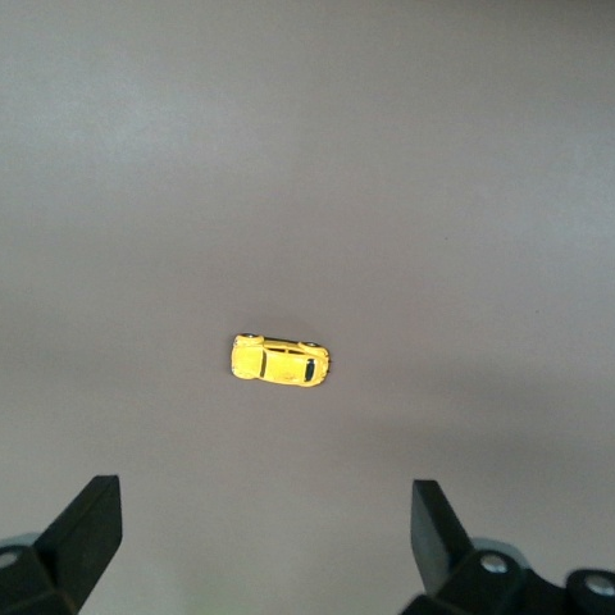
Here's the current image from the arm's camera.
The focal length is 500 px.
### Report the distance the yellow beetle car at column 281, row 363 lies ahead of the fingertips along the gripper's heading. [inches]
14.2

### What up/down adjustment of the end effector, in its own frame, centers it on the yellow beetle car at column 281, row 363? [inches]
down 1.5

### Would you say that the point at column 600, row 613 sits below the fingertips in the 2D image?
yep

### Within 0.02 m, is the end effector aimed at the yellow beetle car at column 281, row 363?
nope

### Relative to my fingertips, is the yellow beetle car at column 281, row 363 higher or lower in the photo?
higher

